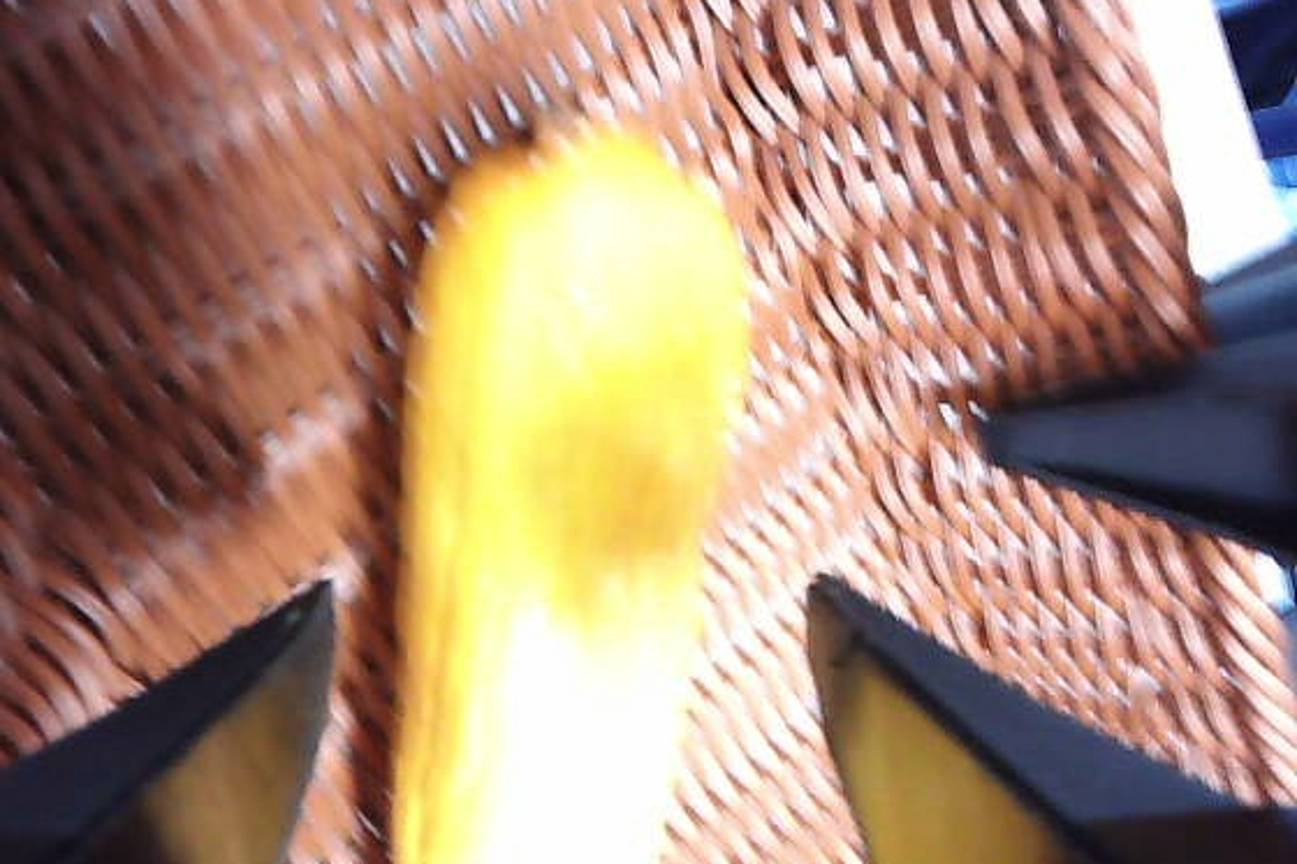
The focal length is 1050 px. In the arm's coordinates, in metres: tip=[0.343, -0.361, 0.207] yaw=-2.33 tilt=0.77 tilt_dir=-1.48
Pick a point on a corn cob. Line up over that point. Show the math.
Corn cob: at (557, 540)
Where the gripper would land: (401, 611)
Error right in the image: about 0.019 m
Error up in the image: about 0.011 m
Image right, in the arm's axes = (cos(yaw), sin(yaw)) = (cos(-2.33), sin(-2.33)) = (-0.688, -0.725)
Image up, in the arm's axes = (-sin(yaw), cos(yaw)) = (0.725, -0.688)
Move = error right * image right + error up * image up = 0.019 * (-0.688, -0.725) + 0.011 * (0.725, -0.688) = (-0.005, -0.021) m
Target = tip + move = (0.343, -0.361) + (-0.005, -0.021) = (0.338, -0.382) m
Distance to move = sqrt((-0.005)^2 + (-0.021)^2) = 0.022 m
Already lined up (within 0.02 m)? 0.022 >= 0.02, so no
